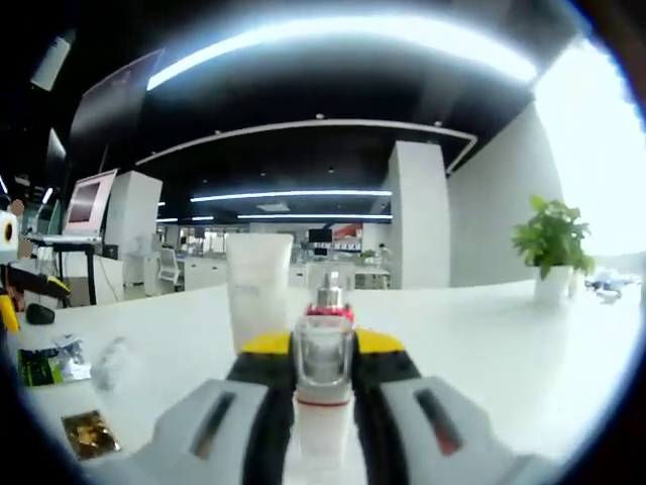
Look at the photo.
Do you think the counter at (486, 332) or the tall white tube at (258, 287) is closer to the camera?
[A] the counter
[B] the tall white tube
[B] the tall white tube
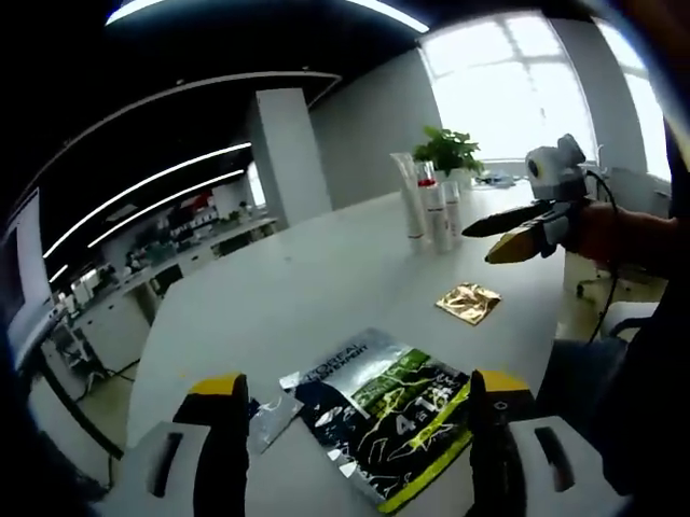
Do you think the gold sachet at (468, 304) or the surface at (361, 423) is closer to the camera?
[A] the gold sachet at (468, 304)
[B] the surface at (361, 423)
[B] the surface at (361, 423)
